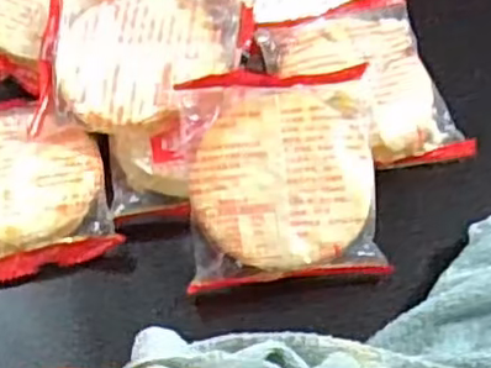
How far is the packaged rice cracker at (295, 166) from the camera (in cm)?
35.8
